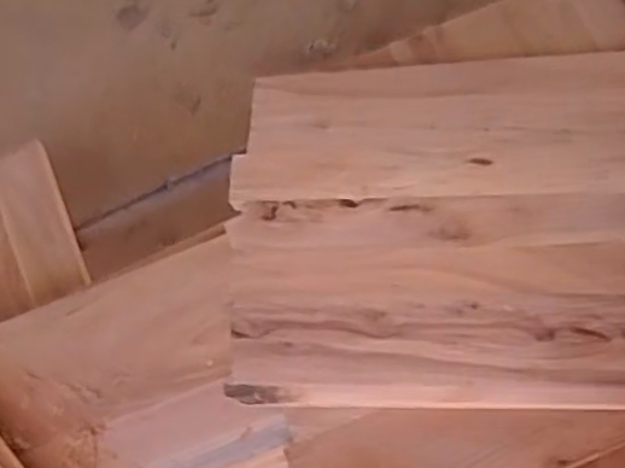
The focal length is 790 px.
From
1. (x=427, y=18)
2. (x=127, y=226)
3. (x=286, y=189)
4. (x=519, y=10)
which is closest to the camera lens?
(x=286, y=189)

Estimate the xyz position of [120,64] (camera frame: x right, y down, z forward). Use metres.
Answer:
(-0.389, -0.344, 1.616)

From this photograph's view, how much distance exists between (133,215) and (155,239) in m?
0.036

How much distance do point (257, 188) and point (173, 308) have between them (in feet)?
0.426

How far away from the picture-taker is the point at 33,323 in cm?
70.7

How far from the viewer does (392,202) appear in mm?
641

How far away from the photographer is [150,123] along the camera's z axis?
62.23 inches

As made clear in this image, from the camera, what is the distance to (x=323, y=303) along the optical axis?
620 mm

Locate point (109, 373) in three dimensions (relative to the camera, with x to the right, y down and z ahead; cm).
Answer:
(-17.3, 11.9, 68.0)

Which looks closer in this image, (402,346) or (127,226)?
(402,346)

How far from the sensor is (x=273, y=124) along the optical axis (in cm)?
69.6

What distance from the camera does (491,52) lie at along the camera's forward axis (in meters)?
0.731

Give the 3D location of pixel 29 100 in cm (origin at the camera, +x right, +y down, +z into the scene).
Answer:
(-55.6, -26.3, 157.7)

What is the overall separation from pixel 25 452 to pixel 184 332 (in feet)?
0.526

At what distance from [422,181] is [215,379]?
0.770ft

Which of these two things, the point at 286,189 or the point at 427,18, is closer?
the point at 286,189

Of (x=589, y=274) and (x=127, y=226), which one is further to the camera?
(x=127, y=226)

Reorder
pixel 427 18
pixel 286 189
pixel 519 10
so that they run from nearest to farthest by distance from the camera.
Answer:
1. pixel 286 189
2. pixel 519 10
3. pixel 427 18

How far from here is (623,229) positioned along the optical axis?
589 millimetres

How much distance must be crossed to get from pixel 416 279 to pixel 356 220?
72mm

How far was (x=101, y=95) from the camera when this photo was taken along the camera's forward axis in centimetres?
159.2

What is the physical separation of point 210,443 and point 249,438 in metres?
0.032

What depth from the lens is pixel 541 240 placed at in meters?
0.600
